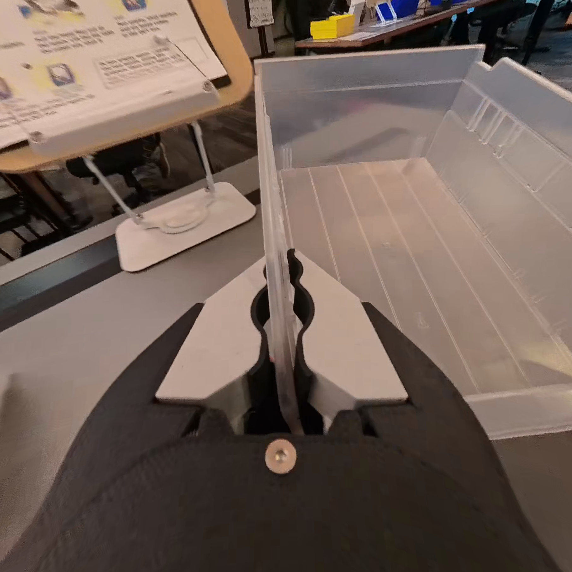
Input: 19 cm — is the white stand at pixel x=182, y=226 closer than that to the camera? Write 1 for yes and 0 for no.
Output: 0
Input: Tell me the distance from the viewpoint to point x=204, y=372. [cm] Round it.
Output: 7 cm.
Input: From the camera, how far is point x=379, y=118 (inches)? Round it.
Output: 11 in.
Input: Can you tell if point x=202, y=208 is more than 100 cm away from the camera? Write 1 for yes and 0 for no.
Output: 0
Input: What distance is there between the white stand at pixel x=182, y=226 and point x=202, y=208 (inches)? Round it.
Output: 2 in.
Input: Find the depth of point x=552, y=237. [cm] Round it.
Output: 18 cm.
